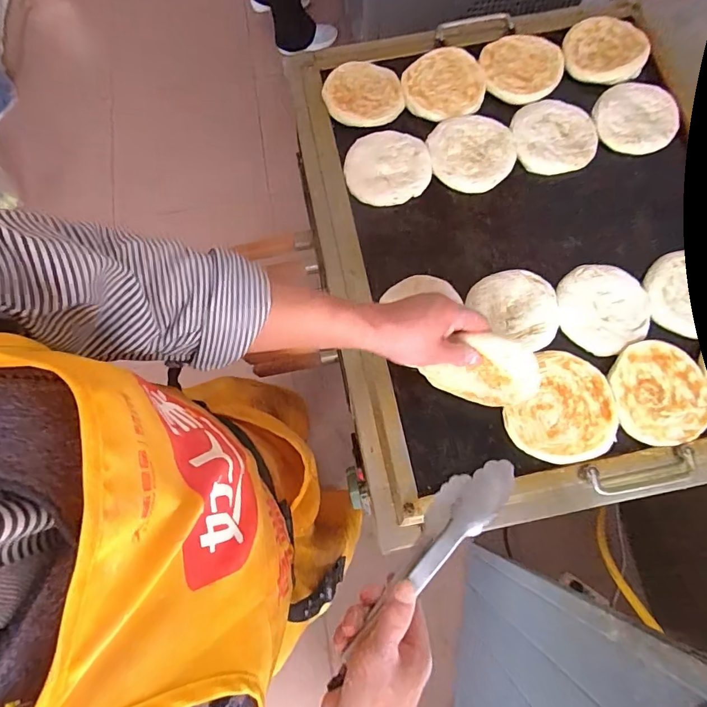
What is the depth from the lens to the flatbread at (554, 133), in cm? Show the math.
Edge pixels: (512, 137), (598, 137)
Physical span across the line of sight ≈ 12.8 cm
Apparent span = 598 - 512 = 86 px
Focal length ≈ 440 px
Distance = focal length × physical span / apparent span = 440 × 12.8 / 86 = 65.5 cm
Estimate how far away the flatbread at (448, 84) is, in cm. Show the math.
Edge pixels: (401, 84), (485, 84)
Physical span across the line of sight ≈ 13.2 cm
Apparent span = 485 - 401 = 84 px
Distance = focal length × physical span / apparent span = 440 × 13.2 / 84 = 69.1 cm
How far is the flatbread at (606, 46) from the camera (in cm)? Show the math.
Edge pixels: (562, 50), (650, 50)
Physical span across the line of sight ≈ 13.7 cm
Apparent span = 650 - 562 = 88 px
Distance = focal length × physical span / apparent span = 440 × 13.7 / 88 = 68.5 cm
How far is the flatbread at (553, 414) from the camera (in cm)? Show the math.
Edge pixels: (502, 410), (617, 410)
Physical span across the line of sight ≈ 14.4 cm
Apparent span = 617 - 502 = 115 px
Distance = focal length × physical span / apparent span = 440 × 14.4 / 115 = 55.1 cm
